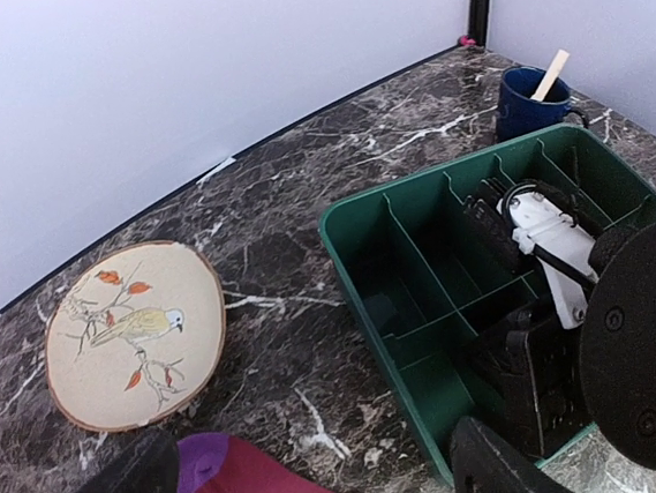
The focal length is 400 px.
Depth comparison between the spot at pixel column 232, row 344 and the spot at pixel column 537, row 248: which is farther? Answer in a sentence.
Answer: The spot at pixel column 232, row 344 is more distant.
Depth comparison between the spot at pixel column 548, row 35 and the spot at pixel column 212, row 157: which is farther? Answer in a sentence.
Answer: The spot at pixel column 548, row 35 is more distant.
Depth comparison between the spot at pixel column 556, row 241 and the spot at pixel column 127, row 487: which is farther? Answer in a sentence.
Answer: The spot at pixel column 556, row 241 is more distant.
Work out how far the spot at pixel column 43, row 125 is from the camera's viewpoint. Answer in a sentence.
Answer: It's about 32.6 centimeters away.
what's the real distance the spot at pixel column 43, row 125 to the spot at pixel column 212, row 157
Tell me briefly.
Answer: Looks like 22.7 centimeters.
